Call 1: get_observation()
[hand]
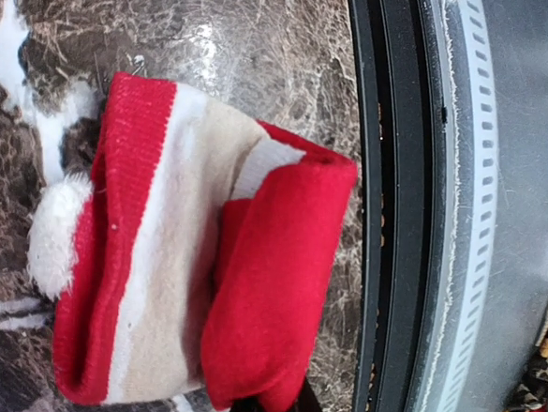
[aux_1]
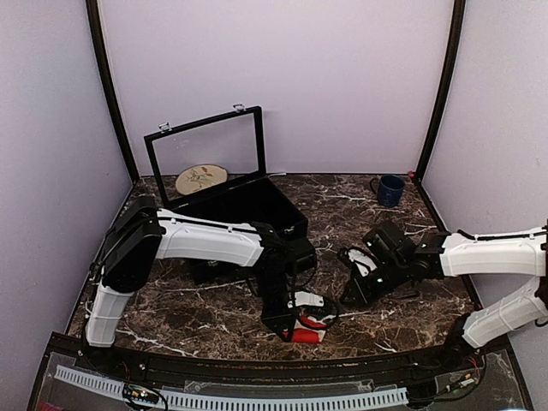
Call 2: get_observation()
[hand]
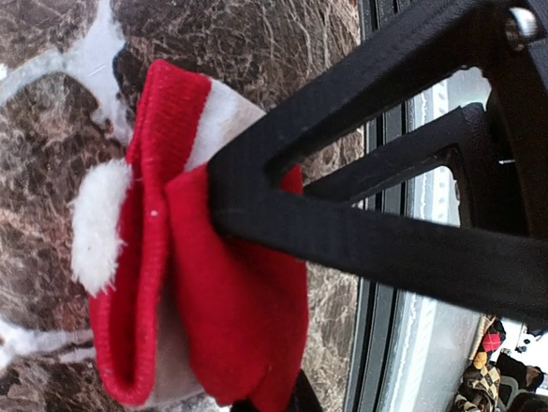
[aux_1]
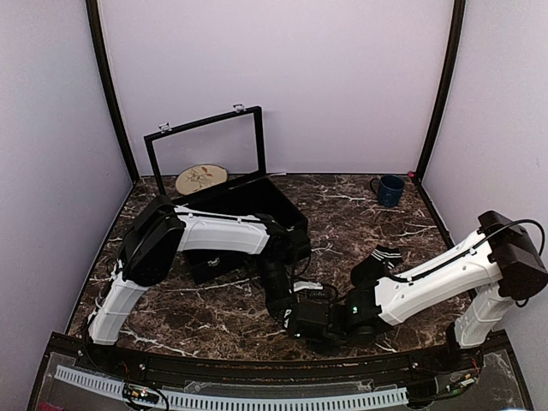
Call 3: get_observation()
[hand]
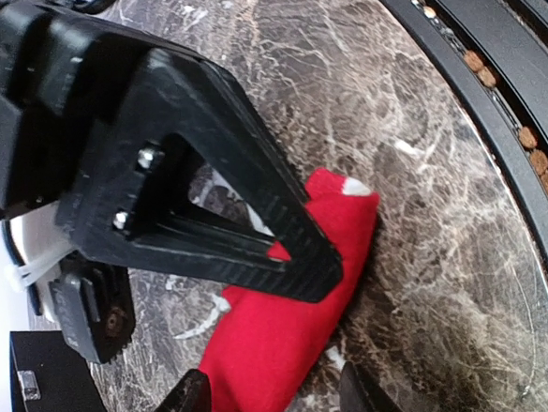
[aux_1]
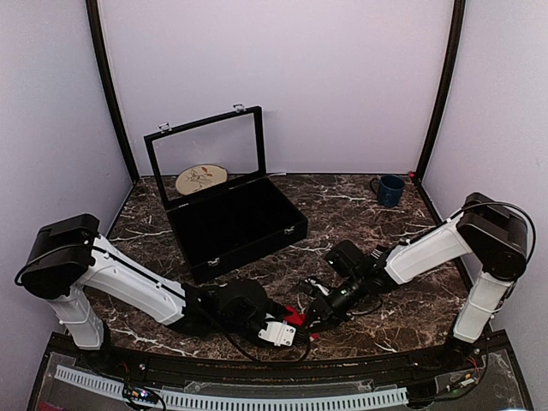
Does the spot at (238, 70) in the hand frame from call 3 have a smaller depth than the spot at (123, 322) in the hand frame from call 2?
nope

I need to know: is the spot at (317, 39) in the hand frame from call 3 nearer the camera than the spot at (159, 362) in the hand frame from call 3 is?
yep

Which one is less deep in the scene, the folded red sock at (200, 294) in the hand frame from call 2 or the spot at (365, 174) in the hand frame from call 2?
folded red sock at (200, 294) in the hand frame from call 2

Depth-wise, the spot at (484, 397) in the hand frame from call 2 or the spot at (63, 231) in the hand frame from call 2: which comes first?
spot at (63, 231) in the hand frame from call 2

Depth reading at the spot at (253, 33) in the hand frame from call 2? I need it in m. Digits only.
0.092

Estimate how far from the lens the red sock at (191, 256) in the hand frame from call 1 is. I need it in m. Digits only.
0.071

